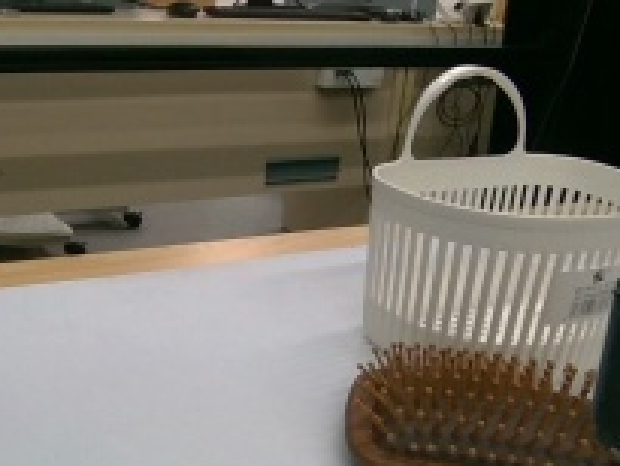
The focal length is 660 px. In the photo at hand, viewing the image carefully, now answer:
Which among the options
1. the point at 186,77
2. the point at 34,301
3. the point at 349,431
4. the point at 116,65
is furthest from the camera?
the point at 186,77

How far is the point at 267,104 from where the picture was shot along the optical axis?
63.95 inches

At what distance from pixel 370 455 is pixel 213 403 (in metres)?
0.090

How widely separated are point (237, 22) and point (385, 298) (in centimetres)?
128.2

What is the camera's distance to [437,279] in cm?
34.8

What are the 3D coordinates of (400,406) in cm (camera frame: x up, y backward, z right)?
(-7.5, -28.8, 3.8)

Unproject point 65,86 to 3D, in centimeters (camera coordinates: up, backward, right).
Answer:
(31.8, -137.5, -53.0)

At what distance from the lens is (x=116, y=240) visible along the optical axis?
213.7 centimetres

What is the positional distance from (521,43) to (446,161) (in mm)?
1246

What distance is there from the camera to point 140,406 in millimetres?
317

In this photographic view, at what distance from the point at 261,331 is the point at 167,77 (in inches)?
46.76

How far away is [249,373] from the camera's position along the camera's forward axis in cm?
35.7

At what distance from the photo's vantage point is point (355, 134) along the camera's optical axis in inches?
70.07

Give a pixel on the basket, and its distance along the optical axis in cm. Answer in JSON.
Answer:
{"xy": [506, 252], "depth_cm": 33.1}

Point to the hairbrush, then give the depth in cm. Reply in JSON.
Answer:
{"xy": [476, 437], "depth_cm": 28.1}

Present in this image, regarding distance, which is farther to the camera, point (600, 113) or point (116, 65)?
point (600, 113)

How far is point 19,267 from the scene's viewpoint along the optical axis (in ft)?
1.660

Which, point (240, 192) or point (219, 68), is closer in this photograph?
point (219, 68)

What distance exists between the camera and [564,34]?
153.0 centimetres
